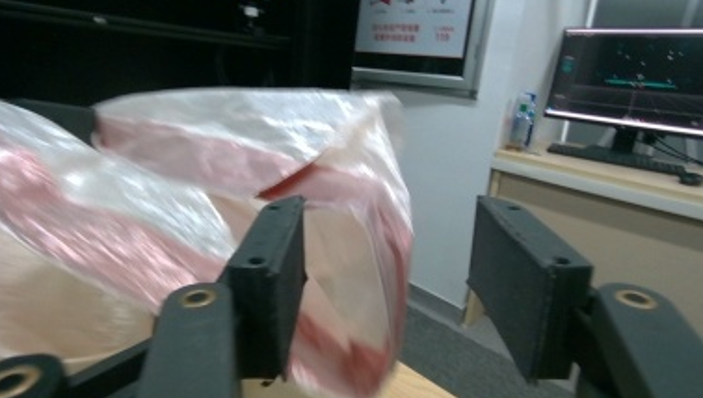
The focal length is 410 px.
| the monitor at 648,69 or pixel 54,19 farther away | the monitor at 648,69 |
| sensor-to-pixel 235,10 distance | 141 cm |
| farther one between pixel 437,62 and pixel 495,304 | pixel 437,62 |
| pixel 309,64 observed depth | 153 cm |
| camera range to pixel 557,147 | 152 cm |
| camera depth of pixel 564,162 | 136 cm |
